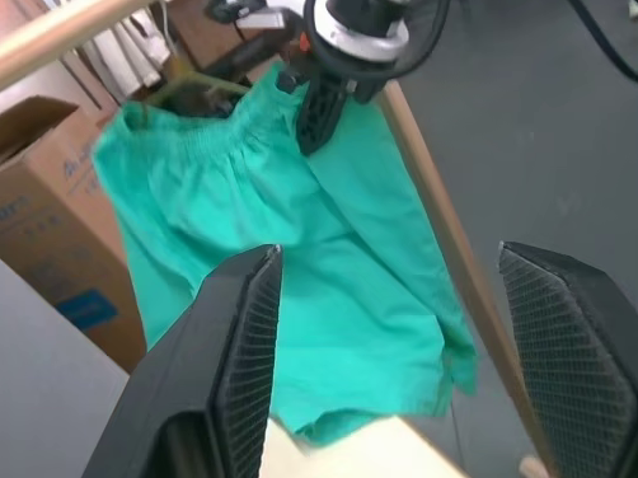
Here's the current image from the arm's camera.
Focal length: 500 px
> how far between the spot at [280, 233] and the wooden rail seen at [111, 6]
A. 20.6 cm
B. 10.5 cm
A. 20.6 cm
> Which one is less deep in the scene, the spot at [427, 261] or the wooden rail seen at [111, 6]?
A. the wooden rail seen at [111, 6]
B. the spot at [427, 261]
A. the wooden rail seen at [111, 6]
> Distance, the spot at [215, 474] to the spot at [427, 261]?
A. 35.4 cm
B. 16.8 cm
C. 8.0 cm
A. 35.4 cm
